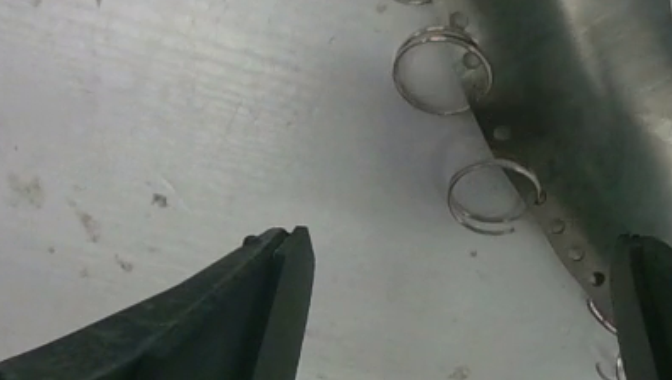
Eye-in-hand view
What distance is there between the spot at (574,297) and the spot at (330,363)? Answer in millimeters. 72 millimeters
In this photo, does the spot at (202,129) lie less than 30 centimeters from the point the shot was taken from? yes
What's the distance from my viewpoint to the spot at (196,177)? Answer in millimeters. 196 millimeters
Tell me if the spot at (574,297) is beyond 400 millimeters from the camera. no
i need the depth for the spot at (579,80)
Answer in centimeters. 17.0 centimeters
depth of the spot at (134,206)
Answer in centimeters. 20.2 centimeters
